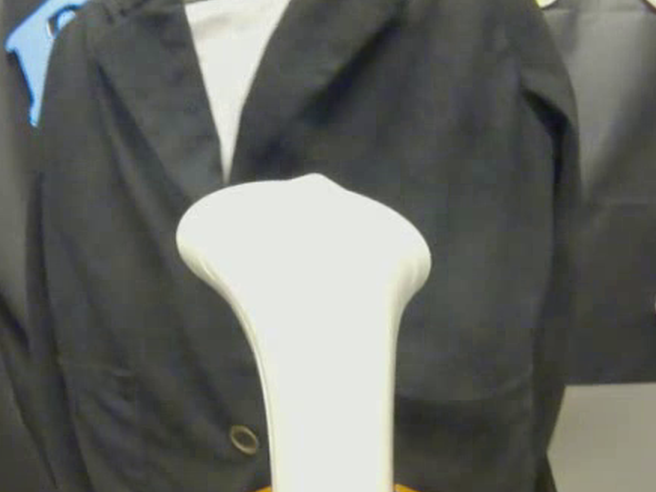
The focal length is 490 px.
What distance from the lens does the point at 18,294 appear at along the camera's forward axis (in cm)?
85.3

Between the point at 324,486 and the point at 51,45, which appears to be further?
the point at 51,45

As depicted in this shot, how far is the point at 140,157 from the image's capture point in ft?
1.039

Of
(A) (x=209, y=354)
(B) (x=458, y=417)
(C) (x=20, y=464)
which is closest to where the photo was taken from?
(B) (x=458, y=417)

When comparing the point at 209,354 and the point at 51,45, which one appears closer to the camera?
the point at 209,354

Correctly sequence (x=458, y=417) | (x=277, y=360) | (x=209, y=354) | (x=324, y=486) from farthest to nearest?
(x=209, y=354)
(x=458, y=417)
(x=277, y=360)
(x=324, y=486)

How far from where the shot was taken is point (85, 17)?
35.6cm

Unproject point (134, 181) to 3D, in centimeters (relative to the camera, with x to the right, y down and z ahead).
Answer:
(-13.3, -5.4, 31.6)

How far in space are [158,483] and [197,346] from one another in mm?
137

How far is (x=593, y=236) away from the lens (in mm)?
699

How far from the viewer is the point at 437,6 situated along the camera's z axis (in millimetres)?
293

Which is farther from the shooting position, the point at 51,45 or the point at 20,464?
the point at 20,464

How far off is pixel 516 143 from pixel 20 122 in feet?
3.239

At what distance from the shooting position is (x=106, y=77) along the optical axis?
322mm

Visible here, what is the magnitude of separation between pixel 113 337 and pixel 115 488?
0.152 meters

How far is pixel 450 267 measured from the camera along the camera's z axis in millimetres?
279

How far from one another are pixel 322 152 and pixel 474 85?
0.110 m

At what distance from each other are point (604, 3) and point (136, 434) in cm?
96.5

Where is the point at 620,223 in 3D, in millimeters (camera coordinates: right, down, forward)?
(475, -56, 689)

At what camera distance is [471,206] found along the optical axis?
0.914 feet

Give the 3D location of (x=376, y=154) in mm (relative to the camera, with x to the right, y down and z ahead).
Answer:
(29, -65, 291)

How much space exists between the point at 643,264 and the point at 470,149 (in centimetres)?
61.5

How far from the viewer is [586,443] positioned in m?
0.341
